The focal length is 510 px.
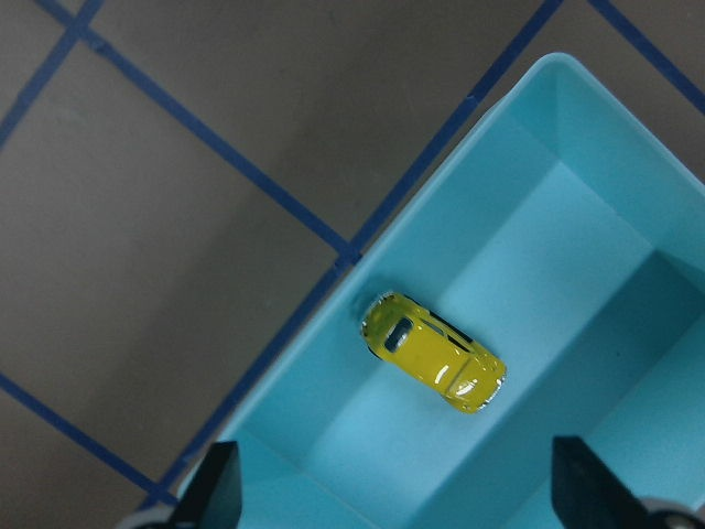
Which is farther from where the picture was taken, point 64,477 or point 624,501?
point 64,477

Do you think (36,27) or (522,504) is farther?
(522,504)

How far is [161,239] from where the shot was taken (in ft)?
1.260

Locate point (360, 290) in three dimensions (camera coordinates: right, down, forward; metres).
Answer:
(0.004, 0.019, 0.381)

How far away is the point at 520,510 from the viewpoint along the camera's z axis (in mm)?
402

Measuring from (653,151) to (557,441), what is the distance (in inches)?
8.56

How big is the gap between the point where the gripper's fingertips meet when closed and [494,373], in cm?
22.1

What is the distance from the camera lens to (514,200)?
0.373 metres

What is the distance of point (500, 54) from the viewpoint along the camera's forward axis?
362 mm

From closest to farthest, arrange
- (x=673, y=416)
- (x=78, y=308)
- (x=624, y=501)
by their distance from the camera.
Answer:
(x=624, y=501) → (x=673, y=416) → (x=78, y=308)

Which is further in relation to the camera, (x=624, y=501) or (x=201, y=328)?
(x=201, y=328)

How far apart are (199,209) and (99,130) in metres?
0.092

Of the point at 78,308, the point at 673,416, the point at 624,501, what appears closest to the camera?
the point at 624,501

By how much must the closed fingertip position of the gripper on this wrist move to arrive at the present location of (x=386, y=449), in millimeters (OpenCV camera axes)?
(12, 85, 237)

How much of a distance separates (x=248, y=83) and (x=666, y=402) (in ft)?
1.230

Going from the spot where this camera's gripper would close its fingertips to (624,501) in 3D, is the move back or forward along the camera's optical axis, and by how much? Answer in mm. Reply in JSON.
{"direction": "back", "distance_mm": 49}

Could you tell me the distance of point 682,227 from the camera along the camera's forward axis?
0.332 m

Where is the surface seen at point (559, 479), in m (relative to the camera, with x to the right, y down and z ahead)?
(0.056, 0.059, 0.141)

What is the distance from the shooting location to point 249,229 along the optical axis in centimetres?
38.2

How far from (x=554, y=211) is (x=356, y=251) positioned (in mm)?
148

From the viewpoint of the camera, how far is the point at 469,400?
362mm

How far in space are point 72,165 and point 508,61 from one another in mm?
325

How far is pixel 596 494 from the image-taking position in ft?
0.387

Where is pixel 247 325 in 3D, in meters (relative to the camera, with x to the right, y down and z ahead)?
(-0.082, 0.047, 0.392)

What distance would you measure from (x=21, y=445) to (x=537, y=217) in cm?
44.0

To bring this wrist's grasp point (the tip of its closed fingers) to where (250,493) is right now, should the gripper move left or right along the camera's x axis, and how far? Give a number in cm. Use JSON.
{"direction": "left", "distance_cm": 8.3}

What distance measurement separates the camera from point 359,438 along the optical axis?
0.395 metres
